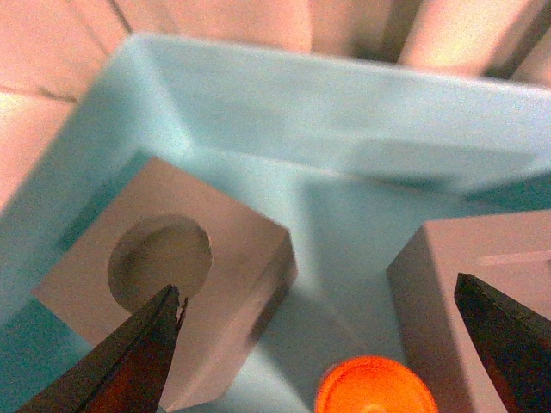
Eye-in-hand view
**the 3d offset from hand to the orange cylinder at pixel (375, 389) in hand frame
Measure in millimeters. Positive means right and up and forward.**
33, -63, 8

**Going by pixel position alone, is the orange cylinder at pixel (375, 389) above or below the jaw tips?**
below

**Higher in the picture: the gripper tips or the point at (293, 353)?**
the gripper tips

